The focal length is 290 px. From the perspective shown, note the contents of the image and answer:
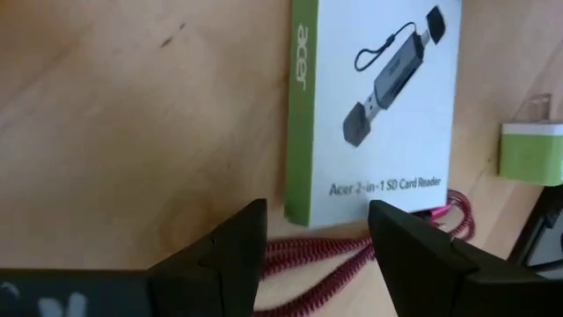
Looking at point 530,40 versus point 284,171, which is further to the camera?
point 530,40

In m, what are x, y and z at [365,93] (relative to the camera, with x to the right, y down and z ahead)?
(0.030, -0.025, 0.106)

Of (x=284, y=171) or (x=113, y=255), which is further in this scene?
(x=284, y=171)

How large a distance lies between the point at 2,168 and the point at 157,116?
0.128 feet

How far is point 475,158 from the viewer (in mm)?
185

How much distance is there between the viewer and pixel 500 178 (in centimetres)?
20.7

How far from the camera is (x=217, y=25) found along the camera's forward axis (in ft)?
0.30

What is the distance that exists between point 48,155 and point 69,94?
17 millimetres

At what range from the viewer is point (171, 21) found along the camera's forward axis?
8.5 cm

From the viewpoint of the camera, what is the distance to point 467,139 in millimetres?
177

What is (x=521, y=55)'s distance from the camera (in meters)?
0.20

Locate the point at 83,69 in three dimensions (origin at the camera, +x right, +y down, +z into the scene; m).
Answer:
(-0.054, -0.025, 0.076)

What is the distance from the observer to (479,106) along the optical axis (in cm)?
18.0

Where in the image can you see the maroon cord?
[350, 269]

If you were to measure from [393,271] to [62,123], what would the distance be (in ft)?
0.33

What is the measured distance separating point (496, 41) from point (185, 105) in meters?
0.20

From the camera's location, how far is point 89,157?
0.260 feet

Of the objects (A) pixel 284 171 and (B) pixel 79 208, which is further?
(A) pixel 284 171
